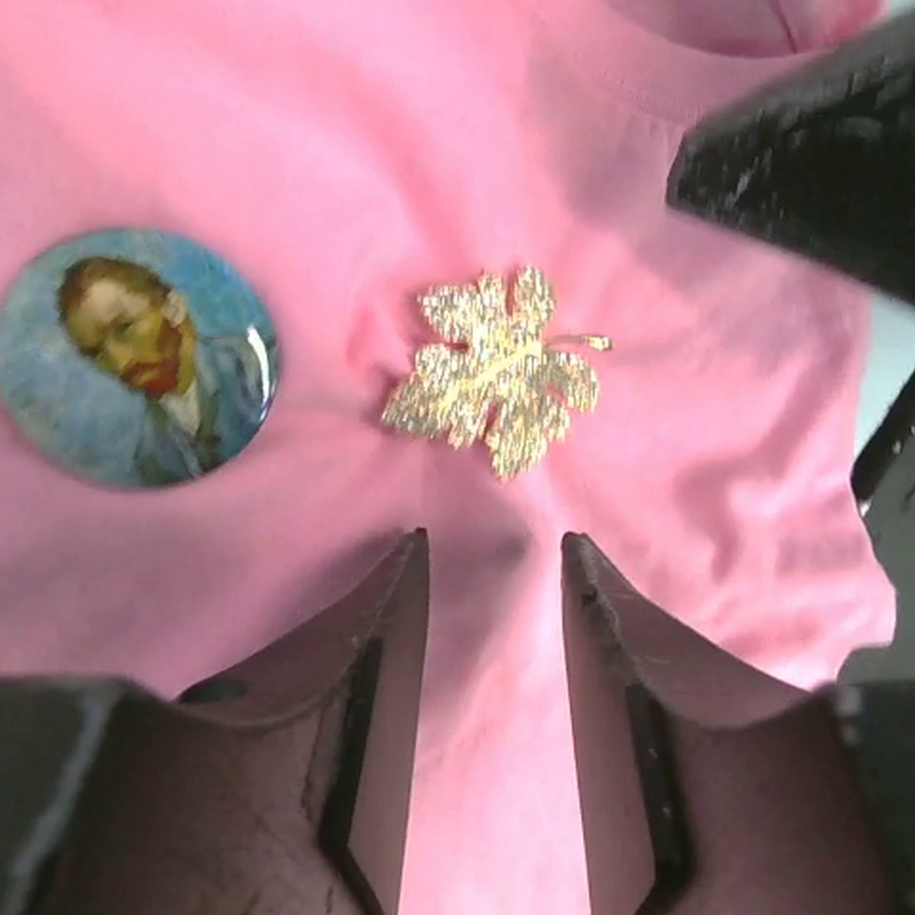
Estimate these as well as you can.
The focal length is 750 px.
| the round portrait badge L/R of the jaws | left |
| depth to the round portrait badge | 12.4 cm |
| fingertip-to-gold leaf brooch distance | 3.6 cm |
